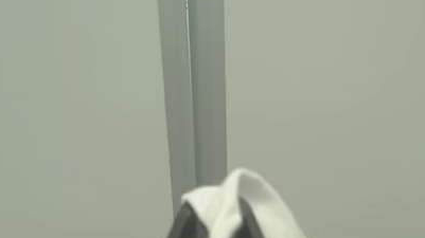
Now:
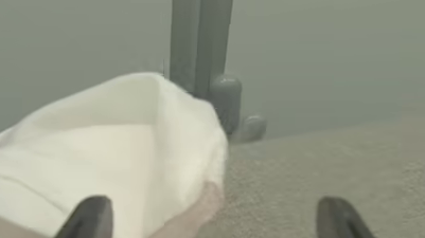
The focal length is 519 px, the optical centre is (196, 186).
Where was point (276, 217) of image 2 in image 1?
out of view
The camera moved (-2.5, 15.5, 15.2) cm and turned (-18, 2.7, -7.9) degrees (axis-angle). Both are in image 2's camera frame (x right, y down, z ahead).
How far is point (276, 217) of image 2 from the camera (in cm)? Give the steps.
Same point in image 1: out of view, so can't triangulate
Estimated depth: about 19.8 cm
